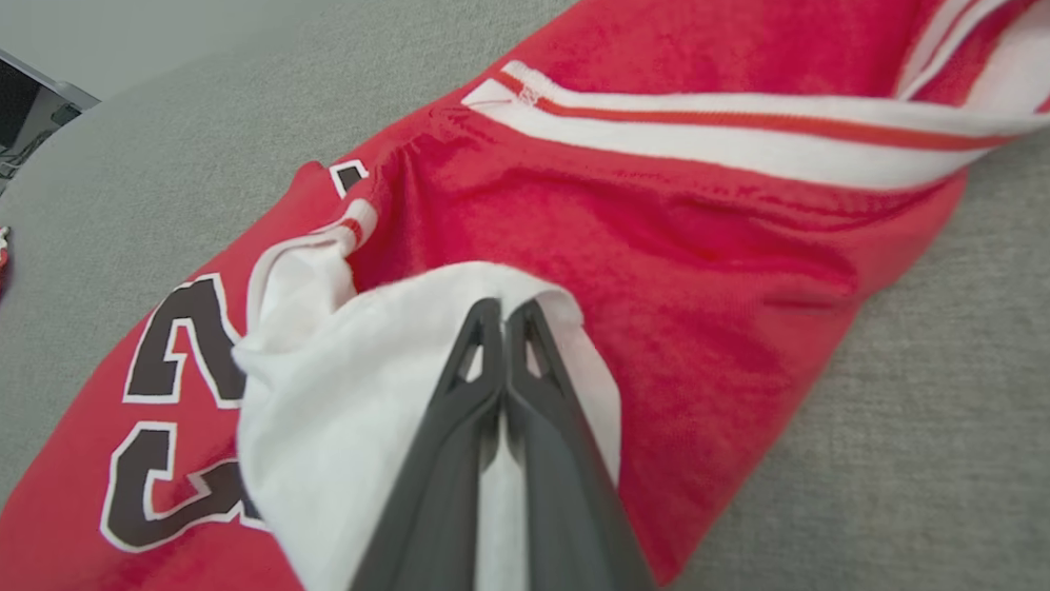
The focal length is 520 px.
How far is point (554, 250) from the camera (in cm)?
13.0
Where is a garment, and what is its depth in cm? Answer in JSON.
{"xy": [688, 173], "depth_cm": 11.4}
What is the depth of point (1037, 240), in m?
0.104
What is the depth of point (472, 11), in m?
0.227
